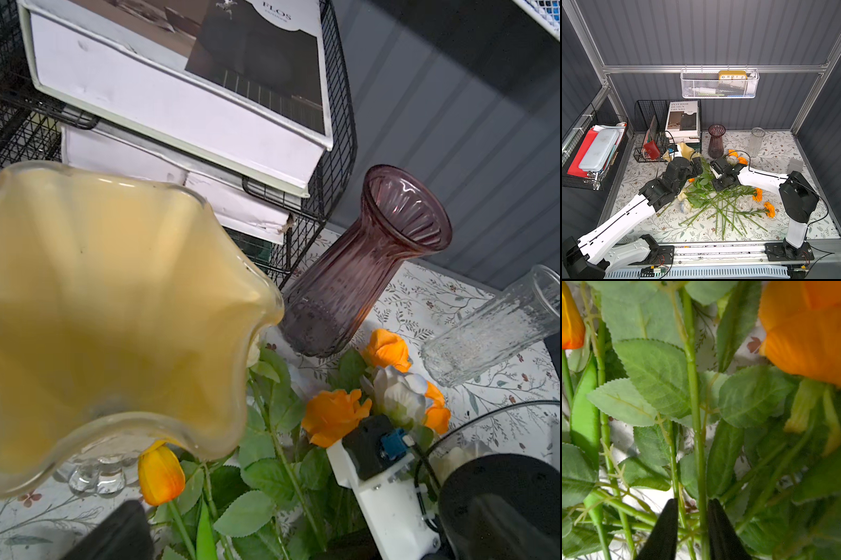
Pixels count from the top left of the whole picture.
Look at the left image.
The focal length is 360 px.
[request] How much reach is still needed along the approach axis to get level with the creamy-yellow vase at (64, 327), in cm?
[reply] 11.8 centimeters from the fingertips.
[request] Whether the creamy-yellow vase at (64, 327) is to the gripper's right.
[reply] no
